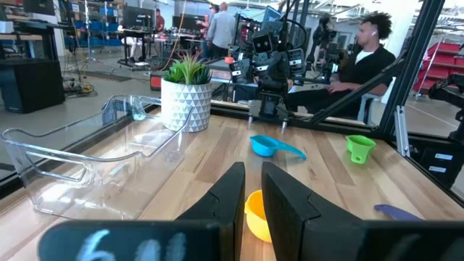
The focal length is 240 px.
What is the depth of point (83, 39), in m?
4.076
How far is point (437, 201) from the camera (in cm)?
43.4
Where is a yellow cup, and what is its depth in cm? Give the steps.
Position in the image: (257, 222)
Edges: (251, 193), (260, 238)
Size in the image = √((260 − 251)² + (238 − 193)²) = 46 px
Physical size ≈ 5.9 cm
Distance = focal length × physical size / size in the image = 240 × 5.9 / 46 = 30.8 cm
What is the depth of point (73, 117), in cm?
268.9
